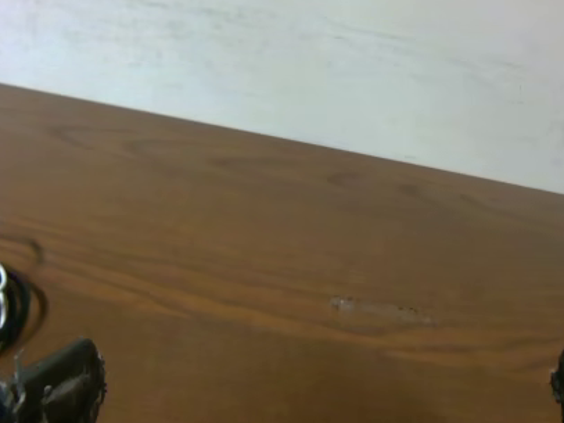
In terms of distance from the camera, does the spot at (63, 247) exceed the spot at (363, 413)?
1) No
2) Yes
2
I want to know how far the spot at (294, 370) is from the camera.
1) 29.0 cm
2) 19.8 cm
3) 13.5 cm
1
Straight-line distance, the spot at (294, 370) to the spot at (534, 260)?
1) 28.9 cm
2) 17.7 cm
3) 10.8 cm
1
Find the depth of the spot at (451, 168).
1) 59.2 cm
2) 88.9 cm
1
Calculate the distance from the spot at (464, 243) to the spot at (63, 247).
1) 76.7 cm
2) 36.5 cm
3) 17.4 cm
2
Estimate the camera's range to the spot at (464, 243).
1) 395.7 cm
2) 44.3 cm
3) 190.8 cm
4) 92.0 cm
2
